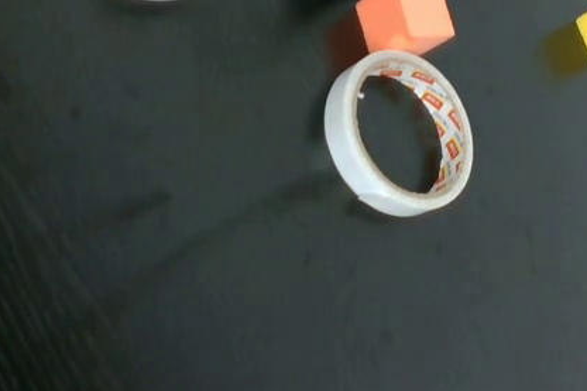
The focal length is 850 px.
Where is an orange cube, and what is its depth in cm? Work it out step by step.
Location: (405, 14)
Opposite edges: (363, 29), (446, 4)
Size in the image = √((446 − 363)² + (29 − 4)²) = 87 px
True size ≈ 5.0 cm
Depth = focal length × true size ÷ size in the image = 850 × 5.0 ÷ 87 = 48.9 cm
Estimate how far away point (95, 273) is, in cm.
36.5
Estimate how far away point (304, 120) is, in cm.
45.6
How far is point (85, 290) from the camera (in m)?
0.360
